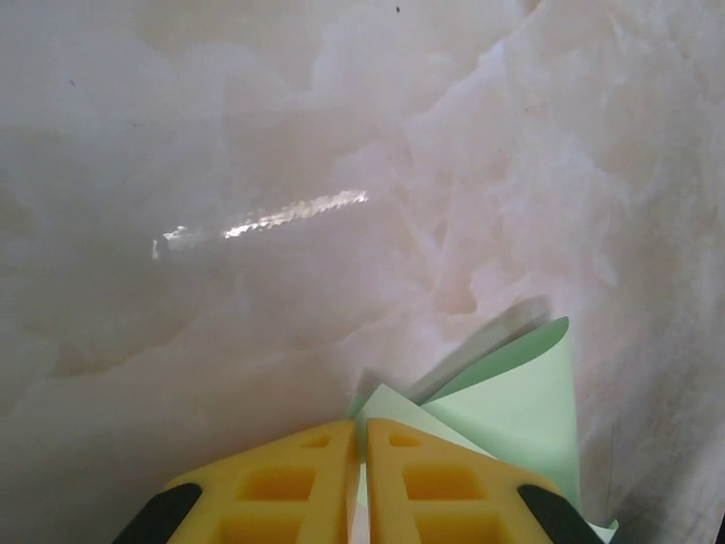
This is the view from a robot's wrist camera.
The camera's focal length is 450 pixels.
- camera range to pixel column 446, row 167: 9.9 centimeters
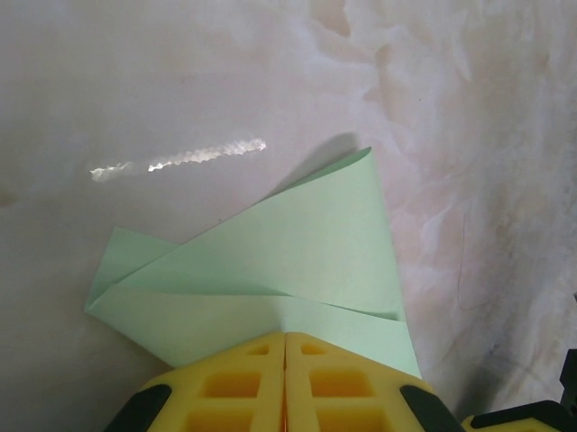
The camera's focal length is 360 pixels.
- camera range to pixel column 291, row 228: 8.9 centimeters
